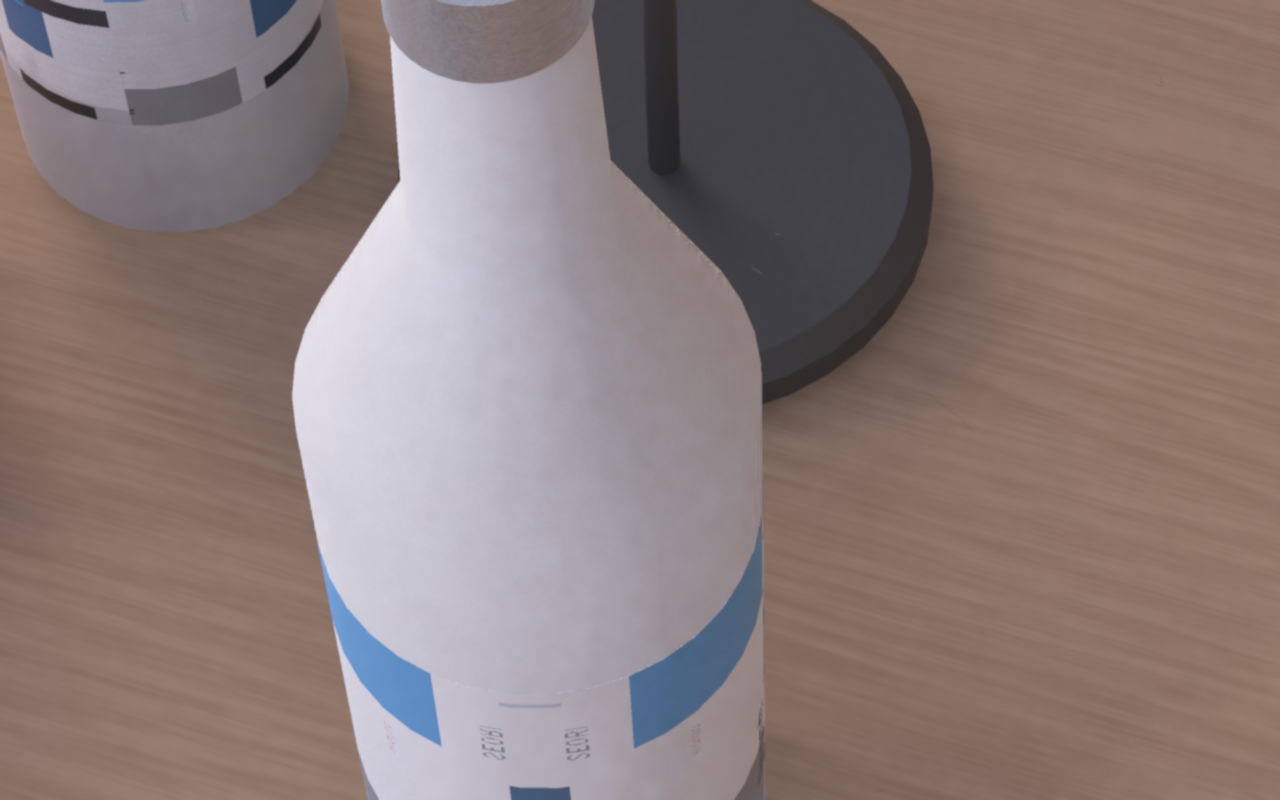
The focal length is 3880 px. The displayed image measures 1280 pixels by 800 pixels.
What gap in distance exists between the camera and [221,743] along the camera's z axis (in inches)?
31.66

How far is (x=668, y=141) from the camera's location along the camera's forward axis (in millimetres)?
847

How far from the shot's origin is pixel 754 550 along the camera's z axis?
65.1cm

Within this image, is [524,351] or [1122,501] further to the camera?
[1122,501]

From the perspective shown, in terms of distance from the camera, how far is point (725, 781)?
0.697 metres

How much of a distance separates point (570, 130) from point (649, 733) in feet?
0.463

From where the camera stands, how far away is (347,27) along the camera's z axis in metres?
0.906

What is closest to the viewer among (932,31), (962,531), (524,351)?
(524,351)

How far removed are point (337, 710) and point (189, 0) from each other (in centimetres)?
15.1

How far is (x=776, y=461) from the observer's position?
0.837 meters

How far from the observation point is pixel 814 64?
87.3 cm

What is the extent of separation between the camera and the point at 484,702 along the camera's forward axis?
2.106 feet

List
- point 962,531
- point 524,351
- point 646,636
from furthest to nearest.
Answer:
point 962,531 → point 646,636 → point 524,351

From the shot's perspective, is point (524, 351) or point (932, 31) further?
point (932, 31)

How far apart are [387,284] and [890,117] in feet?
0.963

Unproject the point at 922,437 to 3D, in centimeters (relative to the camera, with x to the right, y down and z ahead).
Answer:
(6.1, 0.8, 84.0)

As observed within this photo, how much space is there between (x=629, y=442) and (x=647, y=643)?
0.159ft

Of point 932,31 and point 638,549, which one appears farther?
point 932,31

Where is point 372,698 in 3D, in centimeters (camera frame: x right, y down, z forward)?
(-4.6, 5.1, 66.8)

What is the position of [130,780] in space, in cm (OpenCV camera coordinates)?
(-10.5, 7.8, 80.0)

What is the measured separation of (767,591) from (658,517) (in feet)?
0.704

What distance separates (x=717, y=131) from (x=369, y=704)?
0.231 metres

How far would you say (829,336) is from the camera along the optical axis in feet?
2.744
